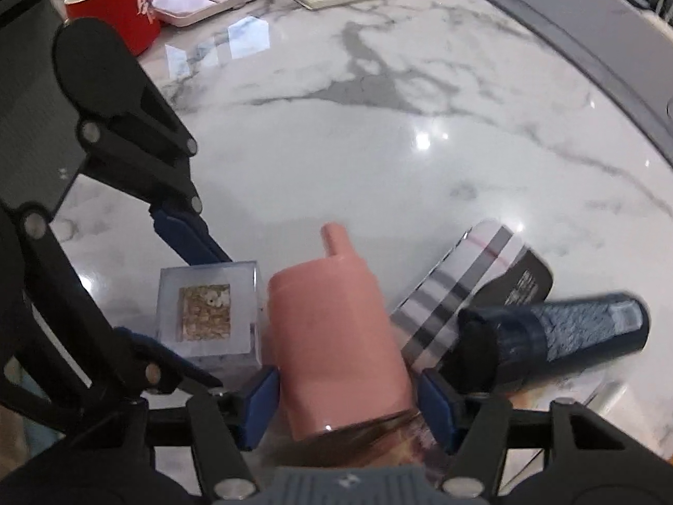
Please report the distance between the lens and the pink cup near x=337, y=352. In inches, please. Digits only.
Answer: 5.7
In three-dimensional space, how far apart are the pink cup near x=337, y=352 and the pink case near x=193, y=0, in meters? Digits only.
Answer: 0.432
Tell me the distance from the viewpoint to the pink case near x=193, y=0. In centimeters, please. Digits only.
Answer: 33.1
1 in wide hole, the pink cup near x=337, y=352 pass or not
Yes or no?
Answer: No.
